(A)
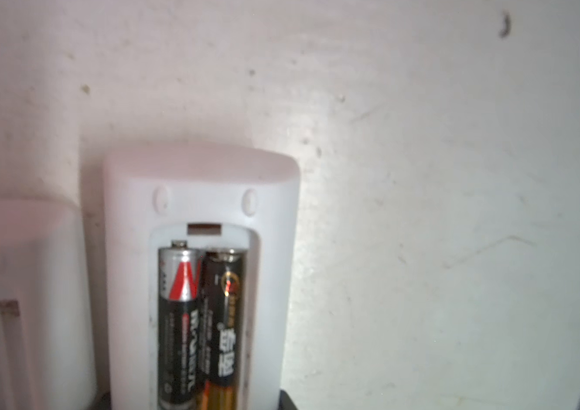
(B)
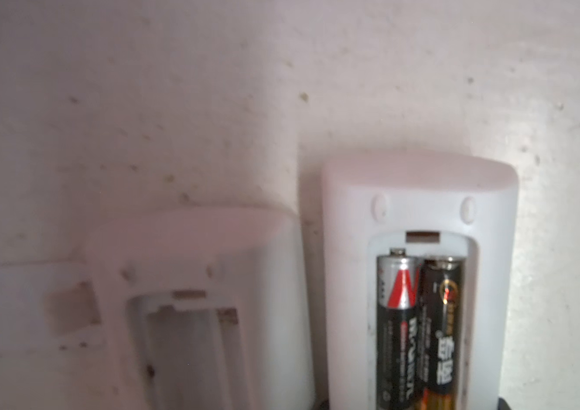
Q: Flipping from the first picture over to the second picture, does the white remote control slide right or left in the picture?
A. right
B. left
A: A
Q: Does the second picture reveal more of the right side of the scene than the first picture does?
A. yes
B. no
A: B
